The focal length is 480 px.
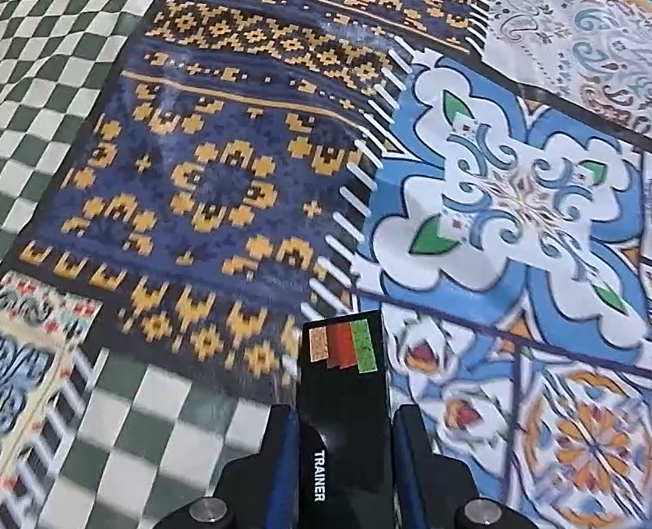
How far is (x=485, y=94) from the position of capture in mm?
205

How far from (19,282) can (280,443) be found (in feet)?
0.379

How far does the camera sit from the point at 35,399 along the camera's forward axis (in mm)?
122

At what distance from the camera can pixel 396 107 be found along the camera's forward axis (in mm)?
193

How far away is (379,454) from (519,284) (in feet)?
0.282

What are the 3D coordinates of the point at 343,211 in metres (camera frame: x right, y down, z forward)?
(0.006, -0.019, 0.170)

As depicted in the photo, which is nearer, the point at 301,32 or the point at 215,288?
the point at 215,288

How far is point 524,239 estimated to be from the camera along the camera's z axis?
0.173 meters

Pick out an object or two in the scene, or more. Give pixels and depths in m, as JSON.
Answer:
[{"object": "black box", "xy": [344, 422], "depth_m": 0.118}, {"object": "patchwork bedspread", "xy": [207, 173], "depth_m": 0.175}]

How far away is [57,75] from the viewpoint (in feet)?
0.621

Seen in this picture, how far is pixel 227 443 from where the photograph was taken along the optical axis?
0.400 feet

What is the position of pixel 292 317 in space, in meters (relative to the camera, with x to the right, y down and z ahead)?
(-0.010, 0.016, 0.147)

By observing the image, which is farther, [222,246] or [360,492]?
[222,246]

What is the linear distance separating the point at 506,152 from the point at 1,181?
0.718 feet

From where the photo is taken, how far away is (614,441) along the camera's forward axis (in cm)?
13.2

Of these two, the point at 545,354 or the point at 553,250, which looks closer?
the point at 545,354

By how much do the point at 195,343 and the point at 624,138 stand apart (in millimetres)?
221

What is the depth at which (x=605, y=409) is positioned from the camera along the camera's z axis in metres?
0.139
